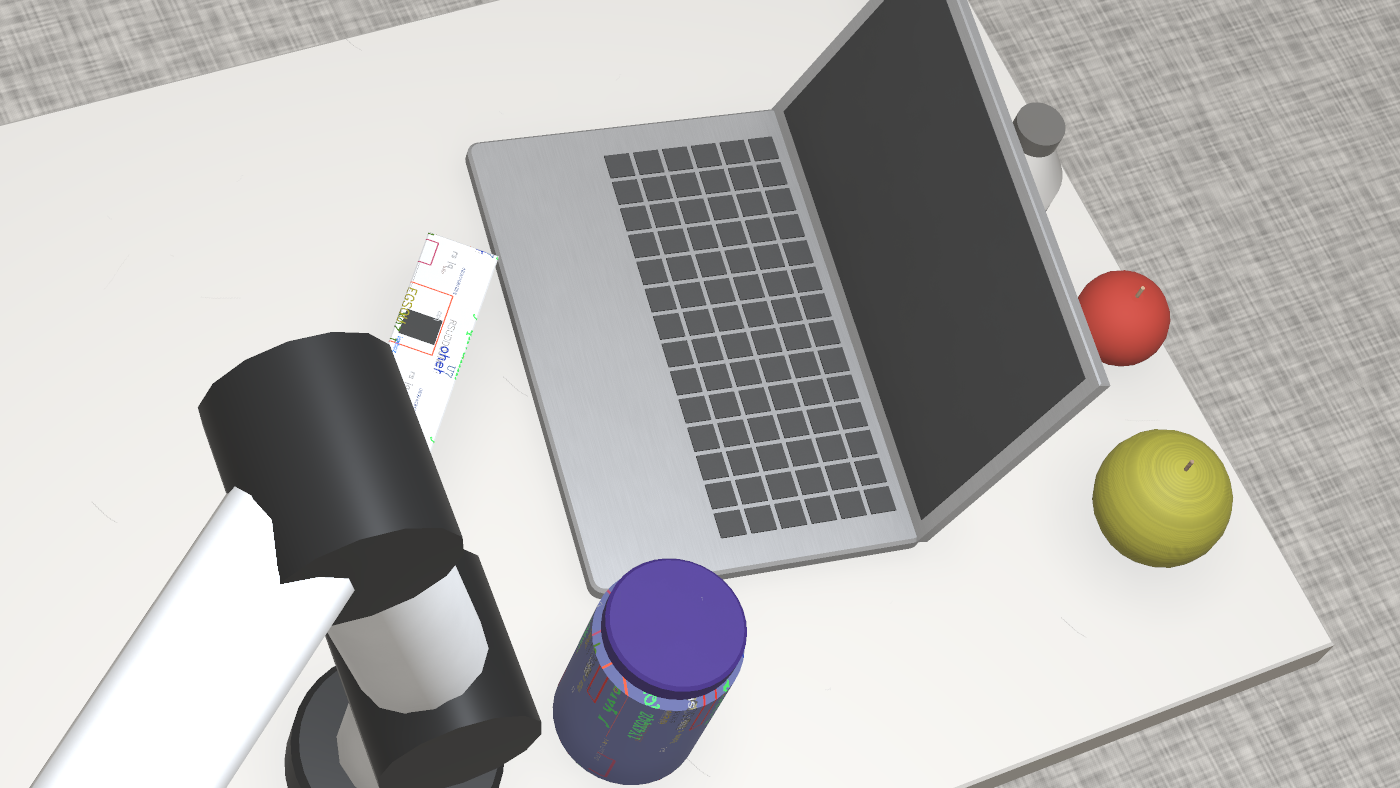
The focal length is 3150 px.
Query: i need the depth for the laptop located at column 790, row 308
Report lengths in feet. Use a full sentence.
Result: The laptop located at column 790, row 308 has a depth from the camera of 6.3 feet.
Query: How wide is the jar located at column 650, row 671 from the gripper's point of view (feet)? Use a full sentence.
Result: The real-world width of the jar located at column 650, row 671 is close to 0.3 feet.
